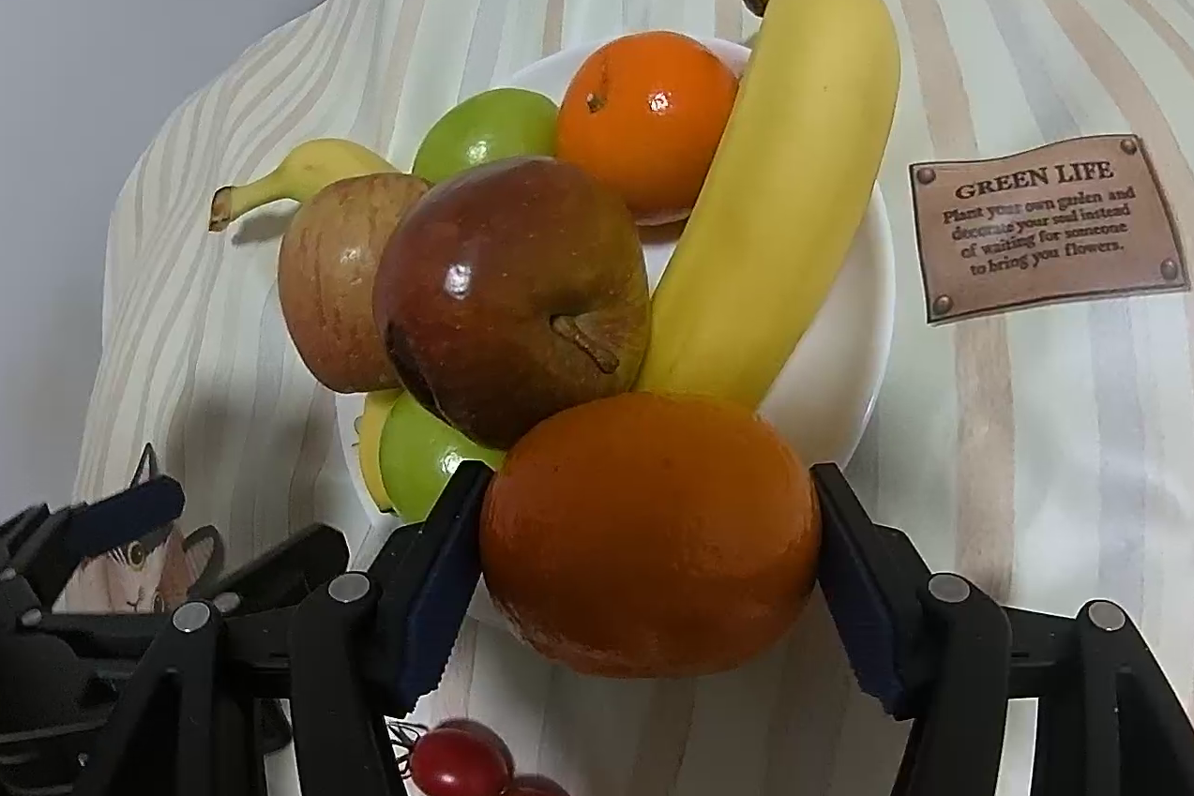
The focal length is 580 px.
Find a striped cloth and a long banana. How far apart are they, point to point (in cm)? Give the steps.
Striped cloth: pixel (1095, 458), depth ≈ 9.6 cm
Long banana: pixel (772, 225), depth ≈ 12.3 cm
Offset across the image ≈ 8.6 cm
Depth offset = 12.3 - 9.6 = 2.7 cm
Distance = √(offset across the image² + depth offset²) = √(8.6² + 2.7²) = 9.0 cm
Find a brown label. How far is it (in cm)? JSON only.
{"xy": [1059, 221], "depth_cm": 11.7}
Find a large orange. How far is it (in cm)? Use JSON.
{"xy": [652, 530], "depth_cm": 8.1}
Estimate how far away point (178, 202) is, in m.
0.289
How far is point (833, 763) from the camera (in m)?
0.097
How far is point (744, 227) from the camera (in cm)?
12.5
